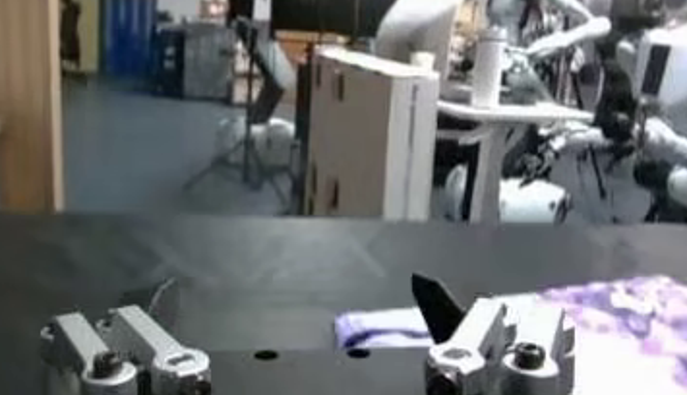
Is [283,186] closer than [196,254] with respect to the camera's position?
No

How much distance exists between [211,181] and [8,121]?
251.8 cm

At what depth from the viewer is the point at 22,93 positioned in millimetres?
1081

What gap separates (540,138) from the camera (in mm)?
2422

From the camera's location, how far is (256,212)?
3186 mm

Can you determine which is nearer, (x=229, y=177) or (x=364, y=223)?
(x=364, y=223)

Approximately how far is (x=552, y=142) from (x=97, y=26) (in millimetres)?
5397

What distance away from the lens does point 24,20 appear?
1.035 meters

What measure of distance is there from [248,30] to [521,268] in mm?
2967

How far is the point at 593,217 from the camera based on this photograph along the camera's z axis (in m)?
3.504

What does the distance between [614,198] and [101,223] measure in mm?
3756

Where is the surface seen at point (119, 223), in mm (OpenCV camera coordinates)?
(-223, 26, 615)

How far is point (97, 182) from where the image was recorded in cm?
338.4

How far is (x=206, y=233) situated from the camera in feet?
2.028

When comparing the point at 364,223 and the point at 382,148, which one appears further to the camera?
the point at 382,148

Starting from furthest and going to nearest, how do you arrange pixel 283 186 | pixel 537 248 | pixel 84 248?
1. pixel 283 186
2. pixel 537 248
3. pixel 84 248

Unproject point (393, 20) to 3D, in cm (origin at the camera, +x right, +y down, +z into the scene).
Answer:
(23.9, -85.9, 306.0)

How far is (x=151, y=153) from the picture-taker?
4063 mm

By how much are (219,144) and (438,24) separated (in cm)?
199.4

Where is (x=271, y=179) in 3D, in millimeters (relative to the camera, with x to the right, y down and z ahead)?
(-435, -113, 3777)

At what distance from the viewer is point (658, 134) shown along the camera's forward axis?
177.9 cm

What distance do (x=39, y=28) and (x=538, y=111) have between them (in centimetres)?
114.7

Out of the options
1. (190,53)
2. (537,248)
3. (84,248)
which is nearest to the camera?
(84,248)
